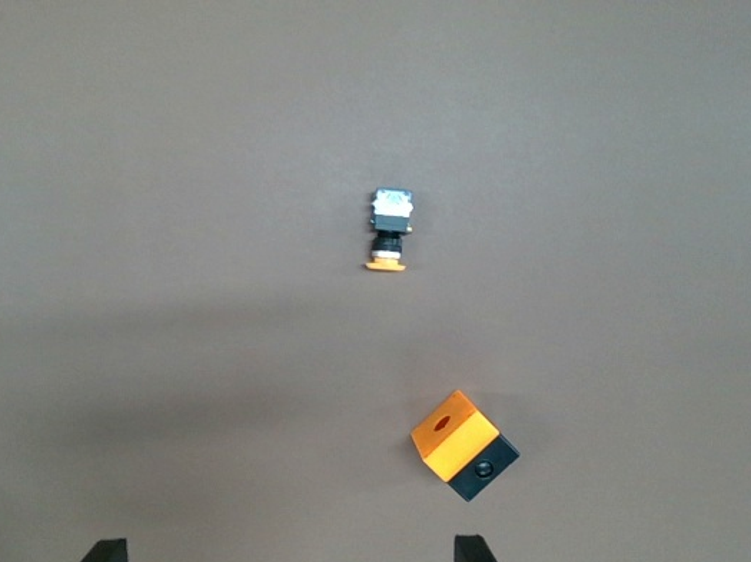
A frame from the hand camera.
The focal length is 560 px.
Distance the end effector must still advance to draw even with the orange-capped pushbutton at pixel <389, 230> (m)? The axial distance from the jaws to the orange-capped pushbutton at pixel <389, 230> is 0.387 meters.
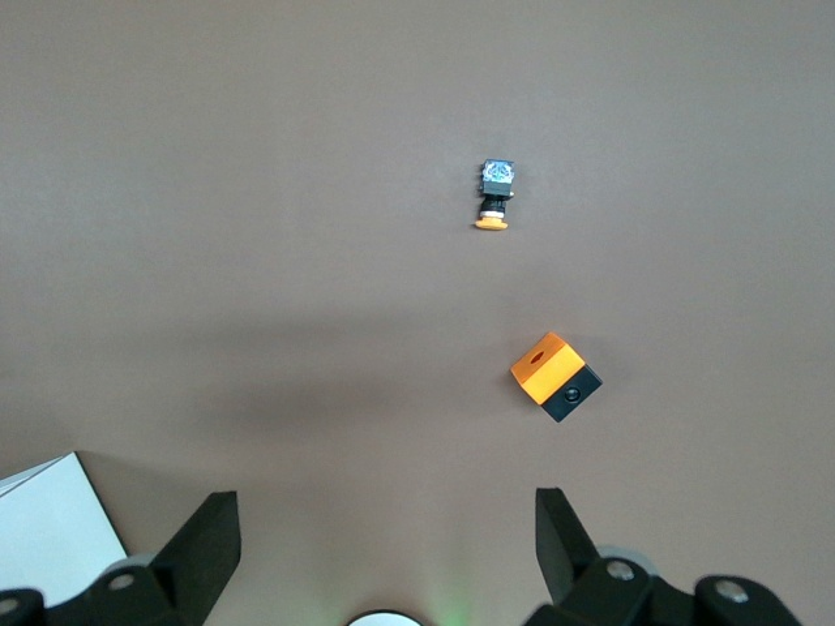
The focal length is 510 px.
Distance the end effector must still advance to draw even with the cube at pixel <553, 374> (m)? The axial distance from the jaws to the cube at pixel <553, 374> is 0.405 meters.
